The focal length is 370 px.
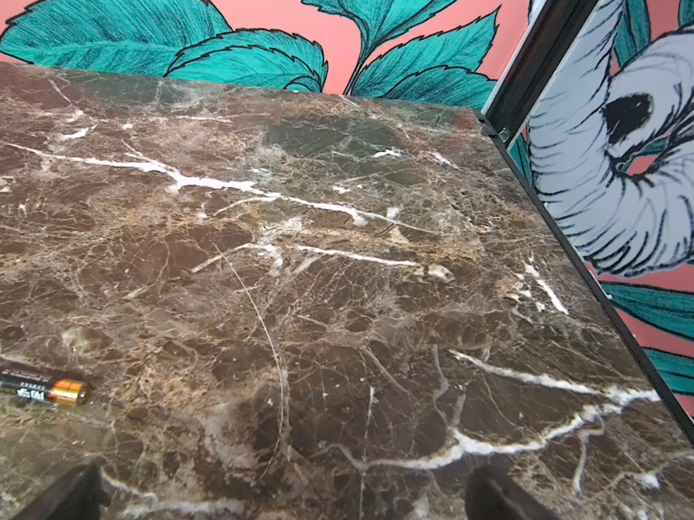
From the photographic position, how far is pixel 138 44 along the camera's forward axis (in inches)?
13.83

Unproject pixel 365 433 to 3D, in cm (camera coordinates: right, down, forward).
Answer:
(0.7, 7.8, 17.7)

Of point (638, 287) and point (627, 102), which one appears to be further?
point (627, 102)

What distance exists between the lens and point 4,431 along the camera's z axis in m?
0.13

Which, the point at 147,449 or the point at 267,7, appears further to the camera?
the point at 267,7

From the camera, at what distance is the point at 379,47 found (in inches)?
16.01

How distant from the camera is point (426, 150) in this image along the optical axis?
13.91 inches

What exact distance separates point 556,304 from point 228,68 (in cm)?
36.1

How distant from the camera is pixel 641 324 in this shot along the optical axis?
0.33 m

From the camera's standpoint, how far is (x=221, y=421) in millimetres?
162

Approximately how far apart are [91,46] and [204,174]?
22.3cm

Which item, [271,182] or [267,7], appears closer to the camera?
[271,182]

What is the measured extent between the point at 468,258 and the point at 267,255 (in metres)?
0.14

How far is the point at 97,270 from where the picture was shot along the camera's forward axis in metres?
0.19

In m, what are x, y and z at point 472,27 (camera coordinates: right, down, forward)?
(0.121, -0.219, 0.412)

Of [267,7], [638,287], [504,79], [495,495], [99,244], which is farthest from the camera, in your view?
[504,79]

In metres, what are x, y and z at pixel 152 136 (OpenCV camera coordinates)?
(-0.158, -0.094, 0.279)

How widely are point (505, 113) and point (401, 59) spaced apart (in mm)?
133

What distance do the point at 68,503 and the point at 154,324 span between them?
0.12 metres

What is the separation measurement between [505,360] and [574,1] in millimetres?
341

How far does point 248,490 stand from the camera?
14.8 centimetres

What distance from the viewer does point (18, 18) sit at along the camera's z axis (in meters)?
0.31

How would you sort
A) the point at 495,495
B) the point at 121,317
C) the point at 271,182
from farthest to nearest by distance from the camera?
the point at 271,182 > the point at 121,317 > the point at 495,495
